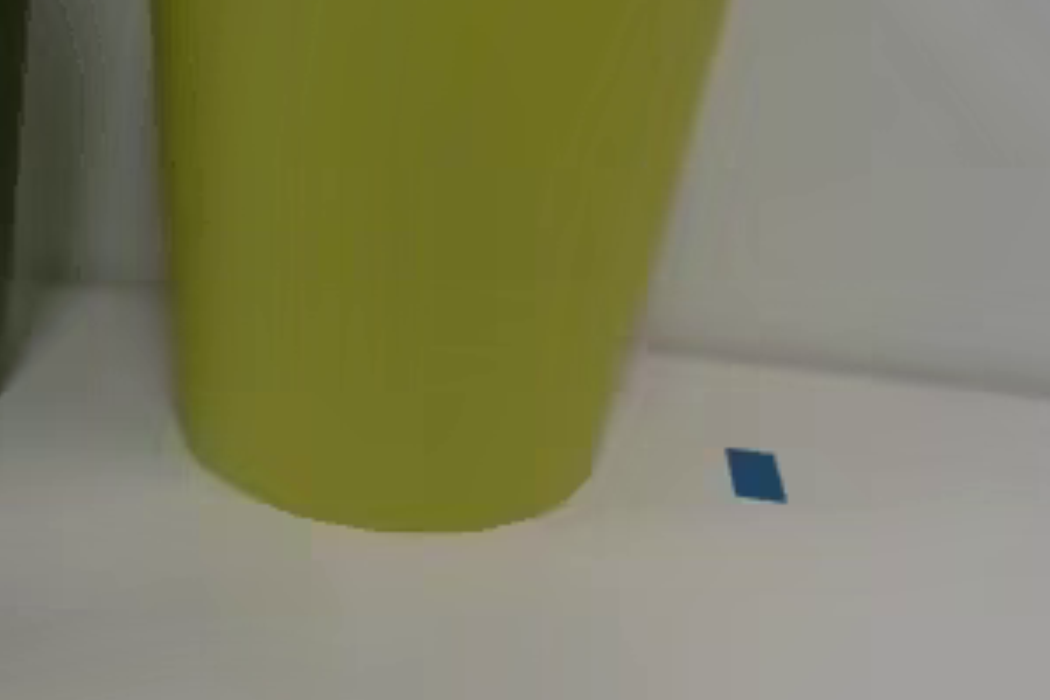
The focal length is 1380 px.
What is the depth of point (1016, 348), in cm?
60.6
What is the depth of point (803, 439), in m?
0.545
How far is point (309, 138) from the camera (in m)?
0.396
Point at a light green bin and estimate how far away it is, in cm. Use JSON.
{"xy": [428, 124], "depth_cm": 38.7}
